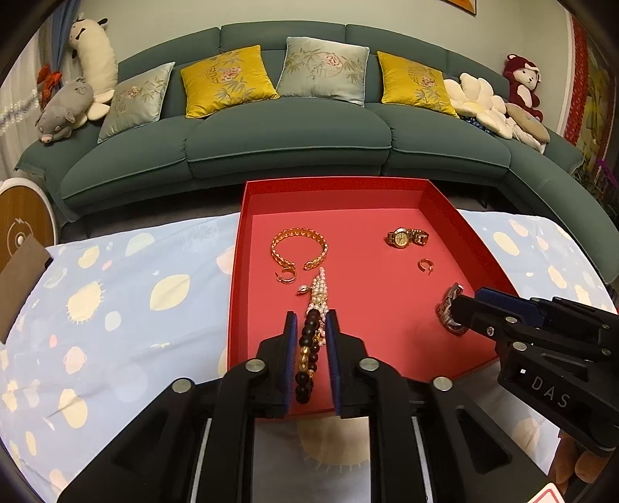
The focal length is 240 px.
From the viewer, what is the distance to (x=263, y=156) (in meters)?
0.69

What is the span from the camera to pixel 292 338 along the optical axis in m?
0.10

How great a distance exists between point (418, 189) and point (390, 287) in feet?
0.51

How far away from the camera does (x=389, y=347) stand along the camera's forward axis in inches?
7.06

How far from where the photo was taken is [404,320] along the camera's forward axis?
197 millimetres

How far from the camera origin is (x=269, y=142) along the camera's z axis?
26.47 inches

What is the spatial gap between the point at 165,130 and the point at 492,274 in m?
1.02

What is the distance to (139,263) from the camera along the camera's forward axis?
233 mm

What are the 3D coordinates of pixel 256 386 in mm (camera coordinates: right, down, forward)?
(-18, 42, 70)

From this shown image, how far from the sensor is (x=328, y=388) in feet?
0.51

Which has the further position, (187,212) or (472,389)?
(187,212)

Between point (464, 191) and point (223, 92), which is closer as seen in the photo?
point (223, 92)

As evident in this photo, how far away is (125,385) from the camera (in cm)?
13.8

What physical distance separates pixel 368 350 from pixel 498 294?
0.11 m

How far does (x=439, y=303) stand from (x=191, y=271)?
0.25 metres

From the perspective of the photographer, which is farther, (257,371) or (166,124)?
(166,124)

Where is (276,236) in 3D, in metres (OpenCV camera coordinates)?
(-0.036, -0.025, 0.254)
